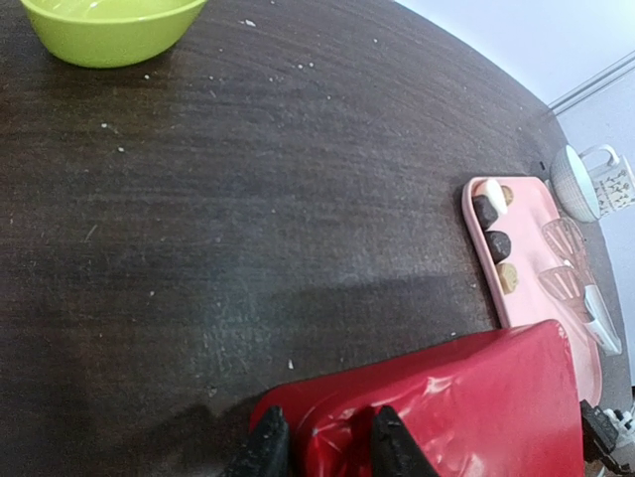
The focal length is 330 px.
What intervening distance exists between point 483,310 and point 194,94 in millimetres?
252

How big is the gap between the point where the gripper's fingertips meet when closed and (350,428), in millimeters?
12

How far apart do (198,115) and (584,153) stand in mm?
592

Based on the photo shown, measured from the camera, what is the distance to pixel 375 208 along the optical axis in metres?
0.21

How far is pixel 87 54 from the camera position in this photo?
11.5 cm

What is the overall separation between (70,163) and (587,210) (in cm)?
50.2

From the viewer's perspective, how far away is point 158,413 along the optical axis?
4.53 inches

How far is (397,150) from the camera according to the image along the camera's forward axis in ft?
0.80

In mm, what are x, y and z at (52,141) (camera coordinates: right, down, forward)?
(-136, -53, 121)

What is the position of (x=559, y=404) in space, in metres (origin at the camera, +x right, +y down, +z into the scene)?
(0.130, 0.087, 0.142)

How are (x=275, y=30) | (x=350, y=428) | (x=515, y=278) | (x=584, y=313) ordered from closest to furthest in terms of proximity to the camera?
1. (x=350, y=428)
2. (x=275, y=30)
3. (x=515, y=278)
4. (x=584, y=313)

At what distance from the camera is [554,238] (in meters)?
0.33

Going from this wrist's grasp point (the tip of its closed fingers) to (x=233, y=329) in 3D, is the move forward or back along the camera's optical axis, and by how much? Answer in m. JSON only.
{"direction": "forward", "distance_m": 0.051}

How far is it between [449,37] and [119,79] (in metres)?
0.47

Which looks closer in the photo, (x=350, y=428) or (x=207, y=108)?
(x=350, y=428)

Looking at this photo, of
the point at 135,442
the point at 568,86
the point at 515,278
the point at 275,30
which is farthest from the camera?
the point at 568,86

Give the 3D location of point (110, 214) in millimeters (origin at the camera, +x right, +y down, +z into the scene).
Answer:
(-98, -16, 130)

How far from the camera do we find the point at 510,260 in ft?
0.91

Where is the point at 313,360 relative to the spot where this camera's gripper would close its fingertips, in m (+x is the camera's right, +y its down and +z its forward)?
(-0.008, 0.002, 0.065)

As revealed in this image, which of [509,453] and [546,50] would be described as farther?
[546,50]

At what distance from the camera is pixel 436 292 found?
0.22 m

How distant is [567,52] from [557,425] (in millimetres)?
734

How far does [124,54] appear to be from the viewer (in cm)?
12.8

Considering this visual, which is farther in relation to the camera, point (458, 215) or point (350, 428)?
point (458, 215)

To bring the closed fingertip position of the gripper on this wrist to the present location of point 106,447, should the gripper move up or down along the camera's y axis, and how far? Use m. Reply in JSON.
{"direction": "down", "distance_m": 0.028}

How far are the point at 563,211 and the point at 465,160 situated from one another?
0.734ft

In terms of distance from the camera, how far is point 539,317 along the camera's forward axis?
282 mm
